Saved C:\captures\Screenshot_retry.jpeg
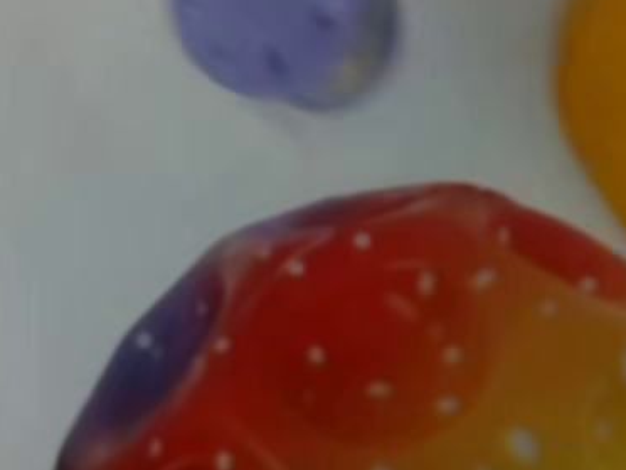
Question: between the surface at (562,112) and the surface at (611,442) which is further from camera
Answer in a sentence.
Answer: When the surface at (562,112) and the surface at (611,442) are compared by camera distance, the farther is the surface at (562,112).

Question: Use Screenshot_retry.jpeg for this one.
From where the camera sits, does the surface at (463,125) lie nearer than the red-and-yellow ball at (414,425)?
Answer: No

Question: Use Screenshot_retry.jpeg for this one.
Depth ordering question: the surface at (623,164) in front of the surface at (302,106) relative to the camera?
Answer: Yes

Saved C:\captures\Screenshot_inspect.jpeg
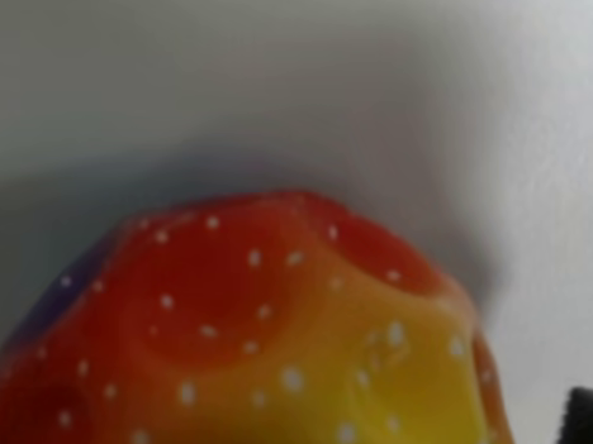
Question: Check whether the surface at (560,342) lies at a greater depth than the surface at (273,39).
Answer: Yes

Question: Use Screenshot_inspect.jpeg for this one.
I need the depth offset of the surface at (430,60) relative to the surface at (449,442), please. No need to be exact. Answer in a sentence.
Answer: Measured from the camera, the surface at (430,60) sits behind the surface at (449,442) by 35 mm.

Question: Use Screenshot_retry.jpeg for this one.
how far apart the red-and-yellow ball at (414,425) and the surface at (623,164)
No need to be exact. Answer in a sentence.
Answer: The surface at (623,164) lies at a distance from the red-and-yellow ball at (414,425) of about 264 mm.

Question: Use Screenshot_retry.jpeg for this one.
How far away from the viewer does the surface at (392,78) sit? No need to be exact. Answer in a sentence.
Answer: Along the camera's viewing axis, the surface at (392,78) is 395 mm out.

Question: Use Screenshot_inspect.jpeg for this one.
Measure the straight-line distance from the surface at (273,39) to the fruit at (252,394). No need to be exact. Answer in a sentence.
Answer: The segment joining the surface at (273,39) and the fruit at (252,394) has a length of 54 mm.

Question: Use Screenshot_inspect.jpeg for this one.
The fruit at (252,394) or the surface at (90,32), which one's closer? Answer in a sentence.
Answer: Comparing how far the surface at (90,32) and the fruit at (252,394) are from the camera, the nearer is the fruit at (252,394).

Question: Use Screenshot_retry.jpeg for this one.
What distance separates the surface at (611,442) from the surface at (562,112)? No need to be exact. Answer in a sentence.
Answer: Taking depth into account, the surface at (611,442) and the surface at (562,112) are 277 mm apart.

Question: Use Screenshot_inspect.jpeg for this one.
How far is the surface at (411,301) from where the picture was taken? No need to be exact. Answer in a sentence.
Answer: Relative to the camera, the surface at (411,301) sits at a depth of 75 mm.

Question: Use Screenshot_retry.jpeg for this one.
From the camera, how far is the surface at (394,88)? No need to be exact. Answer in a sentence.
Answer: The estimated depth of the surface at (394,88) from the camera is 395 mm.

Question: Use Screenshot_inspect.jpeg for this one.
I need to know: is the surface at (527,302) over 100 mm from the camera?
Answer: Yes

